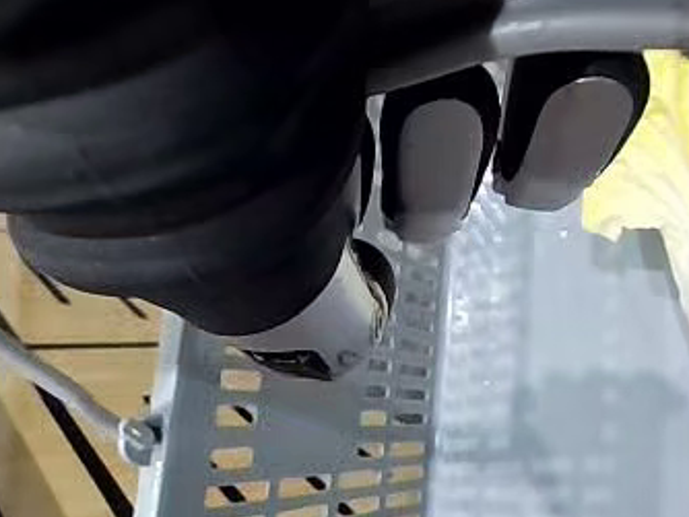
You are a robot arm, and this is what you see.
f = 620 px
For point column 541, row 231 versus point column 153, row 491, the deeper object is point column 541, row 231.
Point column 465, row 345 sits 340 millimetres from the camera.
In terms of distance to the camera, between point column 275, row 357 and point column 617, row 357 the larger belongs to point column 617, row 357.
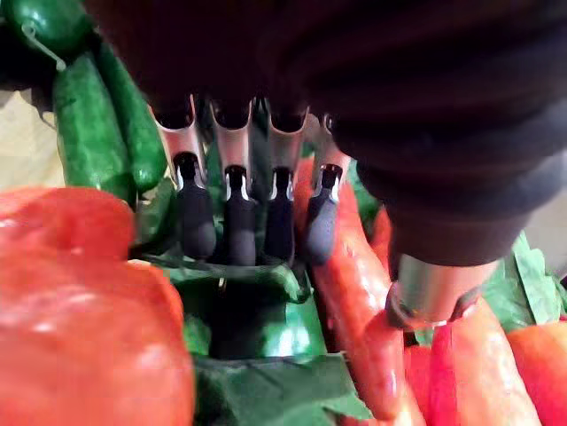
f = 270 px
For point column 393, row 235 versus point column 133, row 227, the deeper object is point column 133, row 227.
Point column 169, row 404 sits 52 millimetres from the camera.
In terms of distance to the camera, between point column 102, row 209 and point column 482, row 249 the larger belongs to point column 102, row 209.
